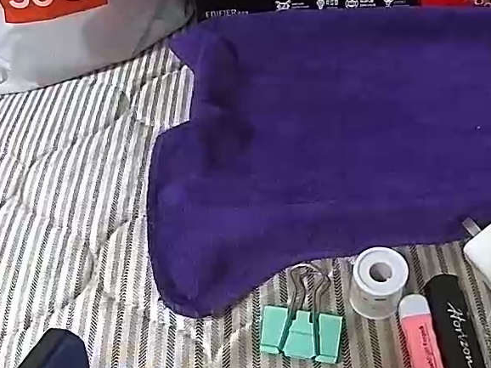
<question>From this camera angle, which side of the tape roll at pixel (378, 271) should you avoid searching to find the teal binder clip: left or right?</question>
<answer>right</answer>
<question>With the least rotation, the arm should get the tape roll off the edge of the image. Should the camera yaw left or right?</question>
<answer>left</answer>
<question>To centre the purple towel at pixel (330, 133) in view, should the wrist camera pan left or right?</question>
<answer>right</answer>
